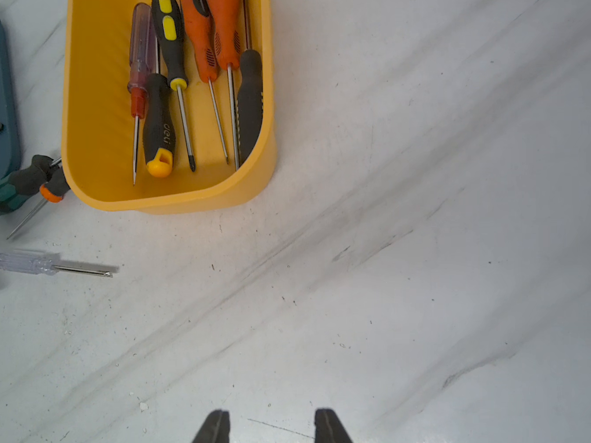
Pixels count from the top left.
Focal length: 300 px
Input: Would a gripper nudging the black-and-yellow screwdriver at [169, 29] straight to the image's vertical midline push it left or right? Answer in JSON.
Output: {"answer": "right"}
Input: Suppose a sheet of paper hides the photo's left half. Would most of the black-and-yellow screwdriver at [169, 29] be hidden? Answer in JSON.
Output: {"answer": "yes"}
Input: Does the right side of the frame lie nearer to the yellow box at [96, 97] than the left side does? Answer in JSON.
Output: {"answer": "no"}
